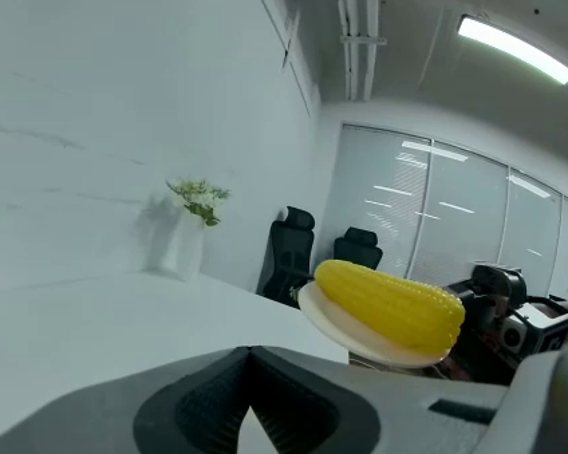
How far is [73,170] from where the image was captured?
29.9 centimetres

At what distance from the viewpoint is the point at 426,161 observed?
2338mm

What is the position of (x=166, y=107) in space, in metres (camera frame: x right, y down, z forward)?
(-0.342, -0.380, 0.517)

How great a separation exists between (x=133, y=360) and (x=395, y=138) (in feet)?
10.13

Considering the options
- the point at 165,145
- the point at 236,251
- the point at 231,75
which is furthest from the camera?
the point at 236,251

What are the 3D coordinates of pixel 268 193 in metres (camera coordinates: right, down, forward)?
(-0.106, -0.240, 1.443)

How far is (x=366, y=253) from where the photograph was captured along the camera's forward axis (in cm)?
224.2

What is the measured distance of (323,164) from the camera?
2.58 meters

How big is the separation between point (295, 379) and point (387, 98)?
3.29 m

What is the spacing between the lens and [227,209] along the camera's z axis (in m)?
0.97

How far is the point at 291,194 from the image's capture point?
1.99 metres

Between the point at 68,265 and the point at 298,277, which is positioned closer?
the point at 68,265

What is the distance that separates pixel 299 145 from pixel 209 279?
1.65 m

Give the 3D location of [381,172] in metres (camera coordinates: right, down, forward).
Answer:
(1.211, -0.688, 2.466)

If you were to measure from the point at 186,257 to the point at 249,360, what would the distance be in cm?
54.8

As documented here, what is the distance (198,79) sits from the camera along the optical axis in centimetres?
61.0

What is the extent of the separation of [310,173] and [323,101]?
1.08m

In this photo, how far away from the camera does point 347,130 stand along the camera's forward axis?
258.7 cm

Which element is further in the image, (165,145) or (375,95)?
(375,95)

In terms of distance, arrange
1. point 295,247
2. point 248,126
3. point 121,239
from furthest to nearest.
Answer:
point 295,247
point 248,126
point 121,239

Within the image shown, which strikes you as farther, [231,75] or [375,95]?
[375,95]

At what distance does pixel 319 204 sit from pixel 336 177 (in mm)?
416

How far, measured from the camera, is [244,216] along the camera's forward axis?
3.844 feet
